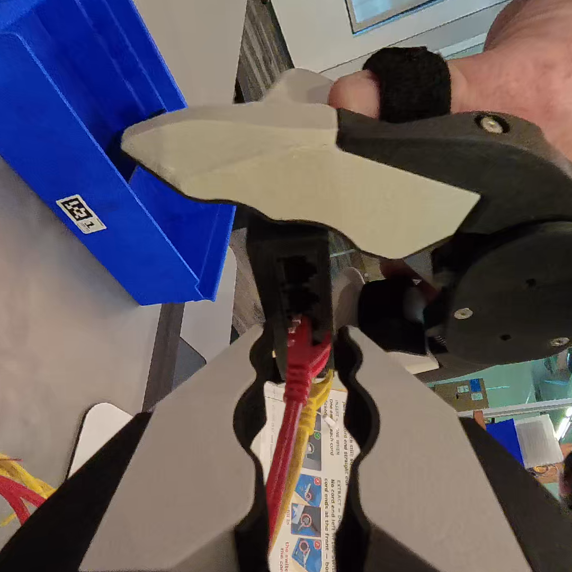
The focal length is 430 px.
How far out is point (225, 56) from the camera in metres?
1.284

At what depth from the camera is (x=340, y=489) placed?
15.09 inches

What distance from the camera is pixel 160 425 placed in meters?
0.088

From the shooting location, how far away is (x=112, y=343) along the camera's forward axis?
48.8 cm

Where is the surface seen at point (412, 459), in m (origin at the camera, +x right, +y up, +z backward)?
(0.025, -0.034, -0.077)

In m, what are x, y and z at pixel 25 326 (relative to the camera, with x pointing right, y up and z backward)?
(-0.233, -0.042, -0.394)

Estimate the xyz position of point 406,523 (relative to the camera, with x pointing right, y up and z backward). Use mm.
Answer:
(20, -39, -63)

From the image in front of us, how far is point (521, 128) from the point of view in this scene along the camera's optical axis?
0.367ft

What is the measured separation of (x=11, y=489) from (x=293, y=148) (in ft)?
0.813

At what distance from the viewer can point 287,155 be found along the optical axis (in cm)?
11.2

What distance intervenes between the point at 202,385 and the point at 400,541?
5.8cm

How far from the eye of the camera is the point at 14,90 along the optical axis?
1.252 ft

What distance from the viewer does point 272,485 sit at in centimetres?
11.9

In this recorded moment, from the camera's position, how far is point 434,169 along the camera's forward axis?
0.366 feet
